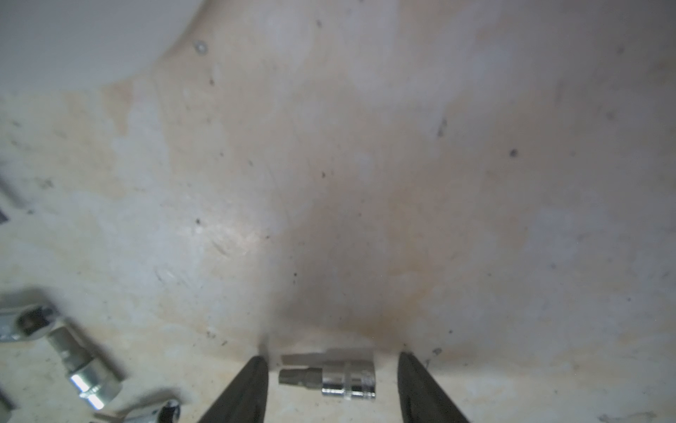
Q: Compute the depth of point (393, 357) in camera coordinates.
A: 9.2 cm
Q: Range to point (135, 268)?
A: 8.0 cm
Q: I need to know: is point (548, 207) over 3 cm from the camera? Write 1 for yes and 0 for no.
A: 1
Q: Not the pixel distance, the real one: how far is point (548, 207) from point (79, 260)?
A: 14.8 cm
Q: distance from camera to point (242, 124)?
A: 6.1 cm
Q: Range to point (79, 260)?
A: 7.9 cm
